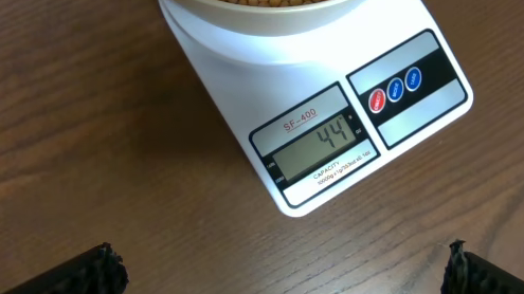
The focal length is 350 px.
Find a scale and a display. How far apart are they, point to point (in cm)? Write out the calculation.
Scale: at (333, 94), depth ≈ 21.7 cm
Display: at (324, 142), depth ≈ 21.6 cm
Offset in the image plane ≈ 3.1 cm
Depth offset = 21.7 − 21.6 = 0.1 cm
Total distance = √(offset in the image plane² + depth offset²) = √(3.1² + 0.1²) = 3.1 cm
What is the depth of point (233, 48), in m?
0.201
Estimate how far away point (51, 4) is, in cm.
23.6
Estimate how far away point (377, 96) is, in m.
0.220
